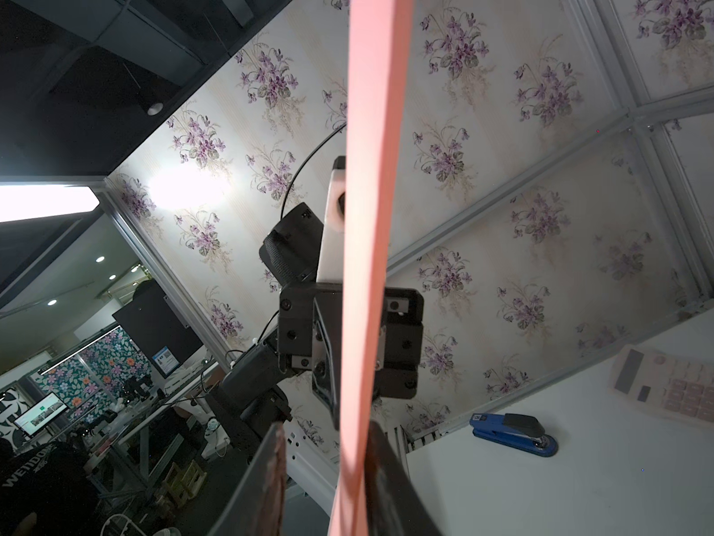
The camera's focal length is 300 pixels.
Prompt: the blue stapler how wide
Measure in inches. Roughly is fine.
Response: About 3 inches across.

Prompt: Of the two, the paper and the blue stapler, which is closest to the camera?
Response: That would be the paper.

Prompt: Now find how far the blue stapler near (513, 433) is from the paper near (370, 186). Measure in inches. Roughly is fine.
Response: 28 inches or so.

